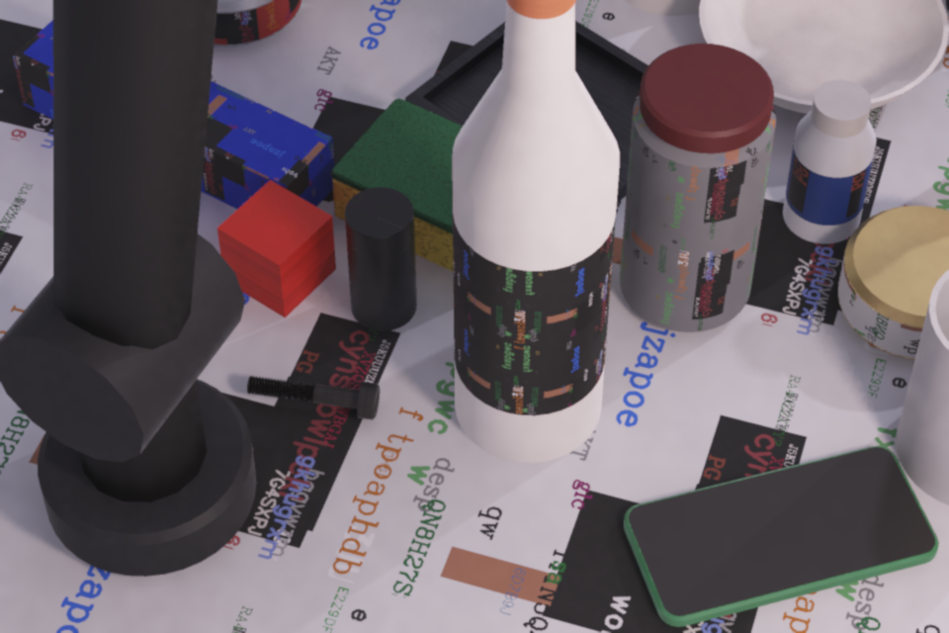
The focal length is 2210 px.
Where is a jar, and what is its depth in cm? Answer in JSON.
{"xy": [696, 186], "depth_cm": 108.3}
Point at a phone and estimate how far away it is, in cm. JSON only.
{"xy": [779, 535], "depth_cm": 108.7}
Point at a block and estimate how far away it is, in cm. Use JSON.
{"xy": [278, 247], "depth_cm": 115.9}
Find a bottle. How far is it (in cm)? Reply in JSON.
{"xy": [830, 164], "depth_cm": 117.0}
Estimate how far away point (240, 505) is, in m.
1.084
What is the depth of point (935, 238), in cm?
117.4
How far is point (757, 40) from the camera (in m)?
1.314
